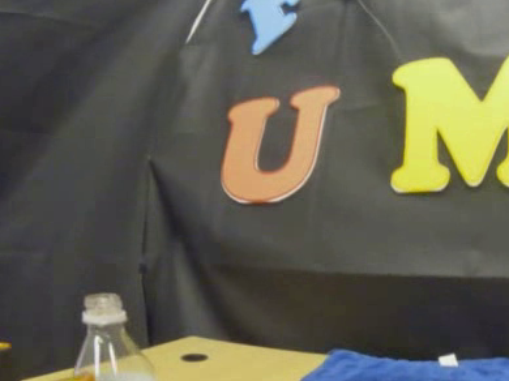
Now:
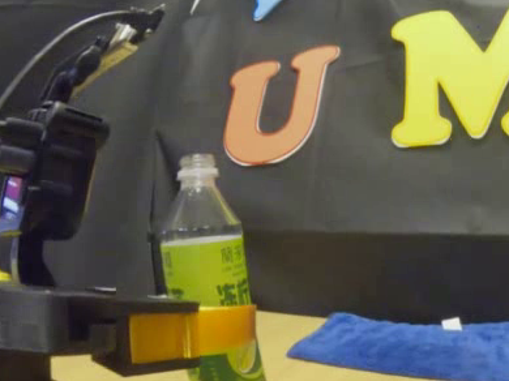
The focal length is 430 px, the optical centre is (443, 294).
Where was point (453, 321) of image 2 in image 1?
[449, 357]
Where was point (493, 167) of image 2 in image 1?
[488, 213]
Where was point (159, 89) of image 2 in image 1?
[155, 118]
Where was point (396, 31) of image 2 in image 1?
[396, 77]
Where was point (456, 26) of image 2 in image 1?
[455, 75]
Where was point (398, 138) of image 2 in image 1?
[397, 184]
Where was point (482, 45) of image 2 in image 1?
[479, 94]
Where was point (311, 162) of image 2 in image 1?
[310, 203]
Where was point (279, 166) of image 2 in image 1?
[278, 205]
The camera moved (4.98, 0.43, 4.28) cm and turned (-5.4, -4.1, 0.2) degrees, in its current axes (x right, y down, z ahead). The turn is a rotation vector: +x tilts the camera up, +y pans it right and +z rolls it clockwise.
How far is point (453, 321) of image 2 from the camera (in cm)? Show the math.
Same point in image 1: (449, 357)
Lens distortion: too large to triangulate
Depth ≈ 77.6 cm
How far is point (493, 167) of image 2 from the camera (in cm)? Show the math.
Same point in image 1: (488, 213)
Lens distortion: too large to triangulate
Depth ≈ 70.0 cm
